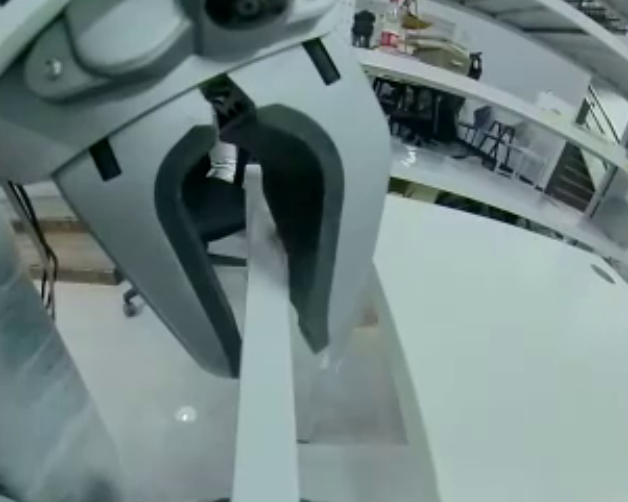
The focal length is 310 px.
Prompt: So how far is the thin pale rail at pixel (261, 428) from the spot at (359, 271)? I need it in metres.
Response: Roughly 0.065 metres in a straight line.

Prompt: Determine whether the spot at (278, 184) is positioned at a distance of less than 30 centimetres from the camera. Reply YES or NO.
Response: YES

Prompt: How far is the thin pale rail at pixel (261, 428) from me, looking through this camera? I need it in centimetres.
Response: 9.2 centimetres from the camera.

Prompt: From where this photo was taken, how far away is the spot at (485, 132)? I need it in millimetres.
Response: Roughly 4639 millimetres.

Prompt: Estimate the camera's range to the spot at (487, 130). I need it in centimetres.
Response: I'd say 460.4 centimetres.

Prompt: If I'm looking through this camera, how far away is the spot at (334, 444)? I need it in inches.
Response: The spot at (334, 444) sits about 35.0 inches away.

